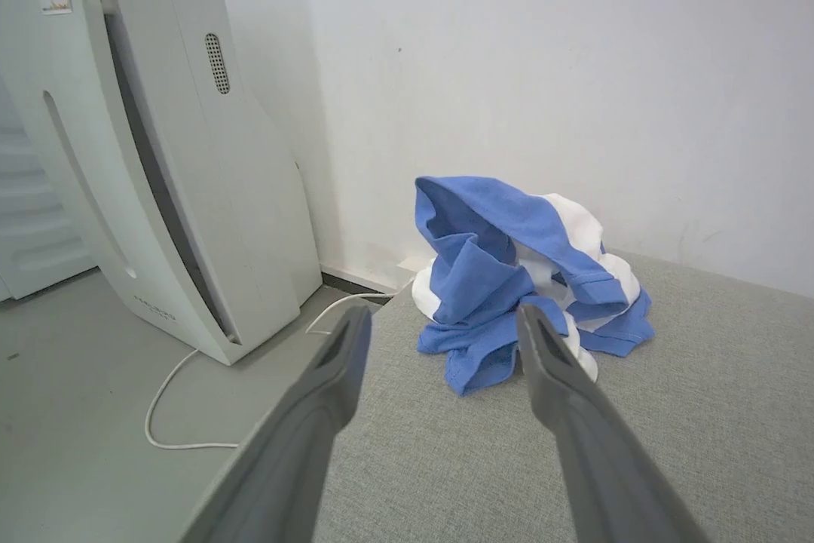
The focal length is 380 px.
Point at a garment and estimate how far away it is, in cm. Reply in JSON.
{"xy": [515, 240], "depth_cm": 26.4}
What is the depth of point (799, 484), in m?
0.20
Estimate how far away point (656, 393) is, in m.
0.26
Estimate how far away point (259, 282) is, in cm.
81.6
